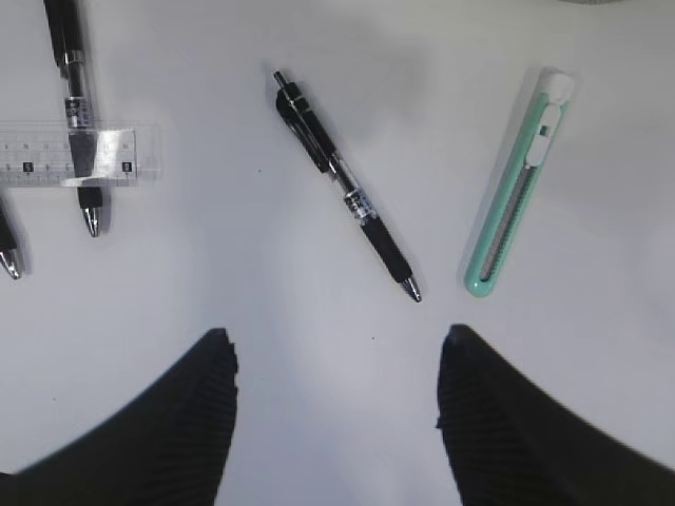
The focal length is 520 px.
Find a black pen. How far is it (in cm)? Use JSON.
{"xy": [343, 185], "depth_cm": 28.0}
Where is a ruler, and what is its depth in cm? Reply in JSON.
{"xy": [42, 157], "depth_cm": 27.1}
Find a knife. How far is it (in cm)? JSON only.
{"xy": [517, 201], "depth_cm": 28.5}
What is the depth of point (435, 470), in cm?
31.0
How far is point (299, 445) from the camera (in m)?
0.305
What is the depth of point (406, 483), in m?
0.311
